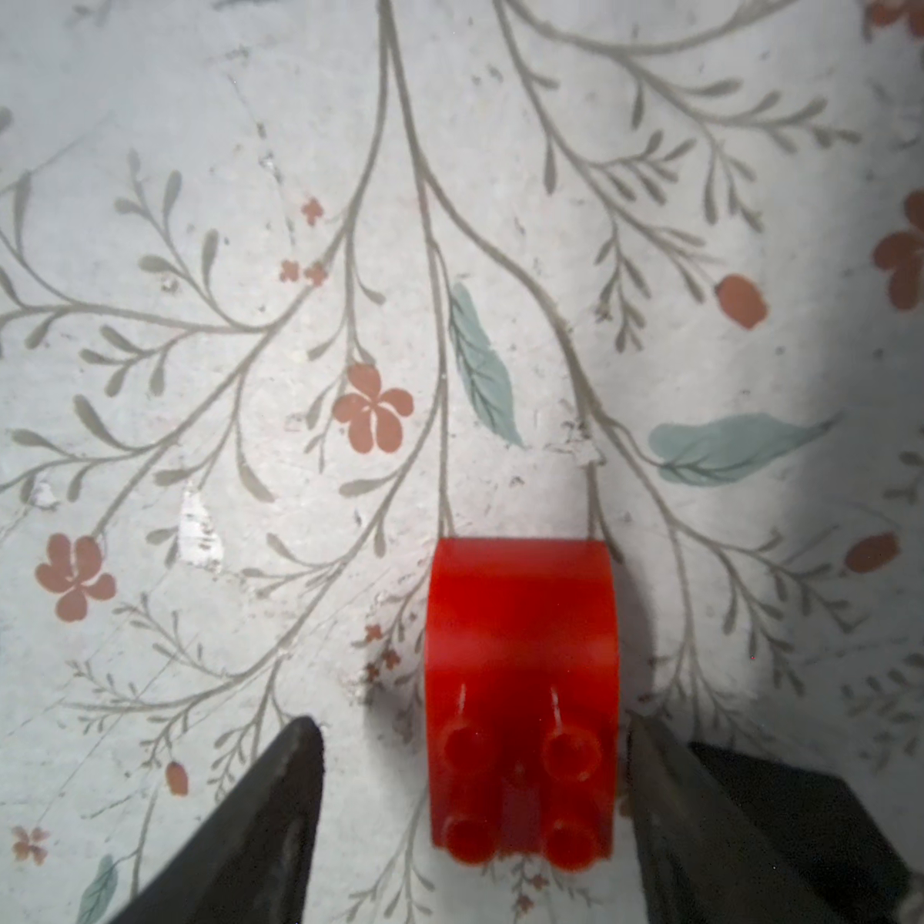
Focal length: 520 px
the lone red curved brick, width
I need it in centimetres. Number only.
3.1

